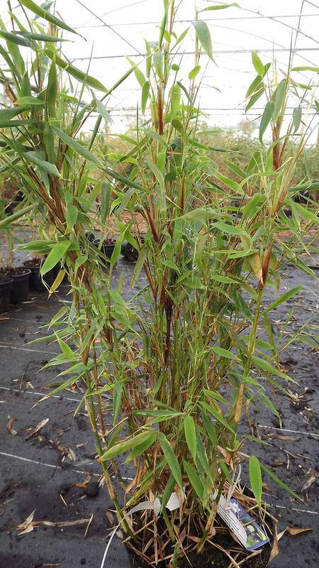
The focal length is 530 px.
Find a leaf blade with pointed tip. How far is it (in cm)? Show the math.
Location: (256, 478)
Edge pixels: (253, 456), (259, 507)
Size in the image = √((259 − 253)² + (507 − 456)²) = 51 px
True size ≈ 7.9 cm
Depth = focal length × true size / size in the image = 530 × 7.9 / 51 = 82.1 cm
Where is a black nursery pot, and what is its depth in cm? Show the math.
Location: (20, 284)
Edge pixels: (18, 303), (21, 266)
Size in the image = √((21 − 18)² + (303 − 266)²) = 37 px
True size ≈ 17.6 cm
Depth = focal length × true size / size in the image = 530 × 17.6 / 37 = 252.1 cm
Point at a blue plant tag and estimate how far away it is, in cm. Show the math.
Location: (249, 526)
Edge pixels: (231, 499), (261, 545)
Size in the image = √((261 − 231)² + (545 − 499)²) = 55 px
True size ≈ 9.7 cm
Depth = focal length × true size / size in the image = 530 × 9.7 / 55 = 93.5 cm
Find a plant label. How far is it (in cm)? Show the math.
Location: (242, 524)
Edge pixels: (220, 499), (261, 545)
Size in the image = √((261 − 220)² + (545 − 499)²) = 62 px
True size ≈ 10.8 cm
Depth = focal length × true size / size in the image = 530 × 10.8 / 62 = 92.3 cm
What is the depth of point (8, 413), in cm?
157.4
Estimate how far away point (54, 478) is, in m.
1.32
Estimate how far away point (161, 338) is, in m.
0.88
